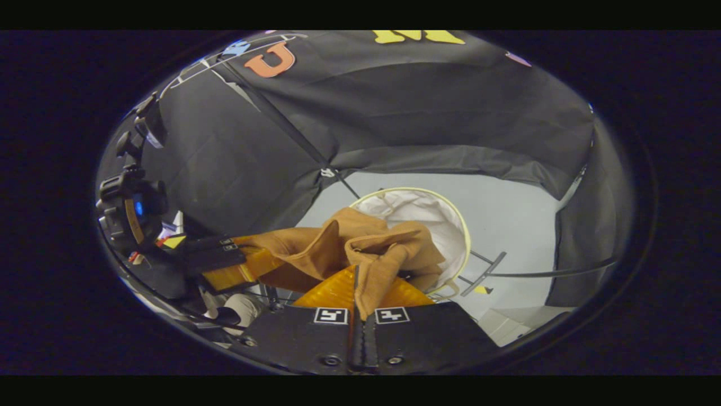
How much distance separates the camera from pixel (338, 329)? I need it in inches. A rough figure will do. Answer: 2
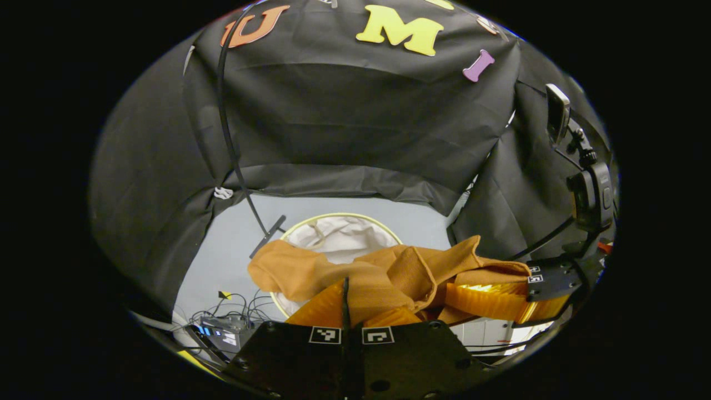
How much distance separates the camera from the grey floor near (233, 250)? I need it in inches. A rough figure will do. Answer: 35
